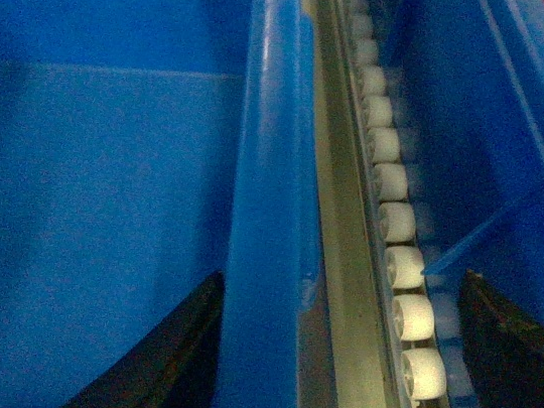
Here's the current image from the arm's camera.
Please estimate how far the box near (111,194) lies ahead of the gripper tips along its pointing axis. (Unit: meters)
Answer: 0.148
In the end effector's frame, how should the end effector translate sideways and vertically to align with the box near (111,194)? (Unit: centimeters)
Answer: 14.1 to the left and 6.2 down
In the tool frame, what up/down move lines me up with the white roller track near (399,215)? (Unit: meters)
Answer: 0.103 down
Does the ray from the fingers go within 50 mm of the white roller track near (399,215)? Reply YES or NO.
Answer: NO
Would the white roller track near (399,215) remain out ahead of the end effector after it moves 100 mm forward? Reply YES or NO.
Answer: YES
